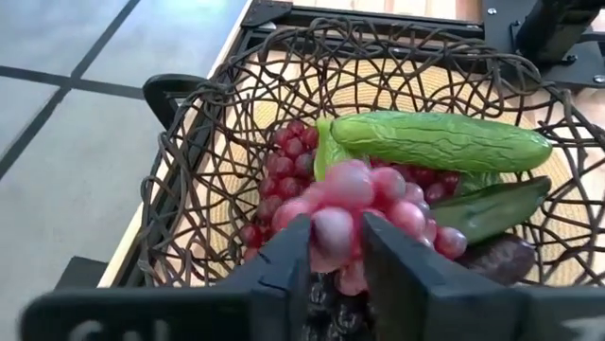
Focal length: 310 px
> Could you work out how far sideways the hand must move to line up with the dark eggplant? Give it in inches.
4.8 right
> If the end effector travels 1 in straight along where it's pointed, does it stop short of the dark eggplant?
Yep.
